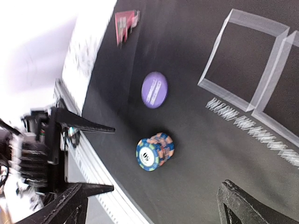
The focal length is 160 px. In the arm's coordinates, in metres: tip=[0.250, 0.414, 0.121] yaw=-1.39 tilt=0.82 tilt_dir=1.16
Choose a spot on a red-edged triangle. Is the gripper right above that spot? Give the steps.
Red-edged triangle: pixel (125, 24)
Spot straight below the gripper: (215, 151)
Gap right in the picture ~ -0.154 m
Gap up in the picture ~ 0.215 m
Picture right, in the arm's axes = (cos(yaw), sin(yaw)) = (cos(-1.39), sin(-1.39)) = (0.180, -0.984)
Picture up, in the arm's axes = (-sin(yaw), cos(yaw)) = (0.984, 0.180)
Move = gap right * picture right + gap up * picture up = -0.154 * (0.180, -0.984) + 0.215 * (0.984, 0.180) = (0.184, 0.190) m
New position = tip + move = (0.250, 0.414) + (0.184, 0.190) = (0.434, 0.604) m
Distance to move = sqrt(0.184**2 + 0.190**2) = 0.264 m
Lined up (within 0.02 m)? 0.264 >= 0.02, so no
